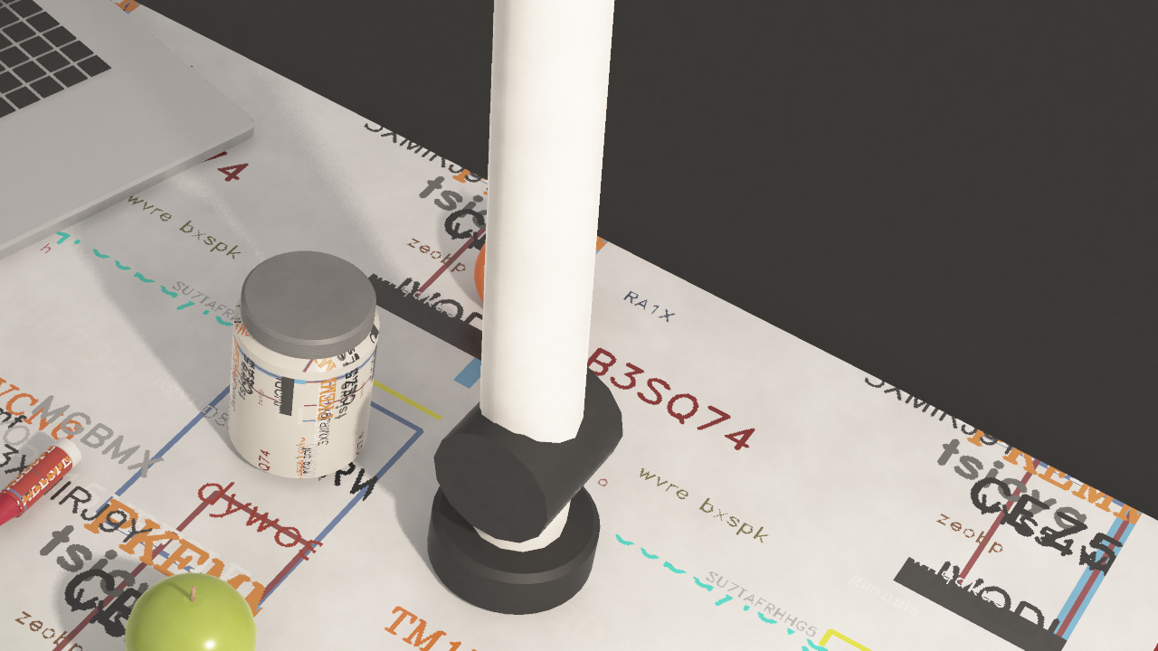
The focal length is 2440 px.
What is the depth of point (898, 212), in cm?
259.2
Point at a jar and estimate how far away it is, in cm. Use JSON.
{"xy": [302, 364], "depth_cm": 134.2}
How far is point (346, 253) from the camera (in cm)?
155.0
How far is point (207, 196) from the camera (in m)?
1.570
